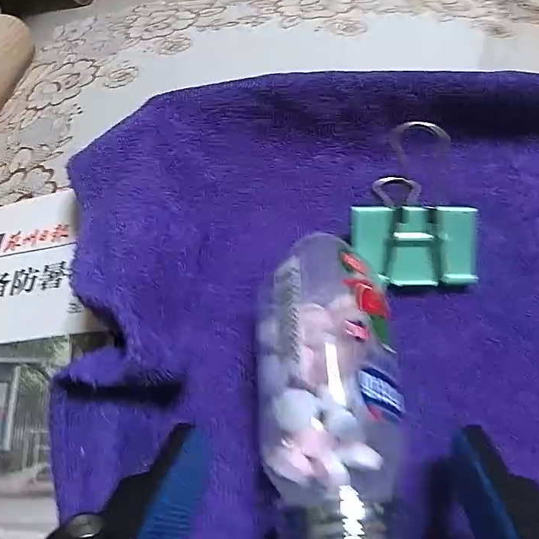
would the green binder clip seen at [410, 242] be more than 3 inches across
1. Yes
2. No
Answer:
2
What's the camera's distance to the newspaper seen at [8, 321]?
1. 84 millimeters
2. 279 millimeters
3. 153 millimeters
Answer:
3
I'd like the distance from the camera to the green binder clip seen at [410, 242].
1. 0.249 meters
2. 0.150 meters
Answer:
2
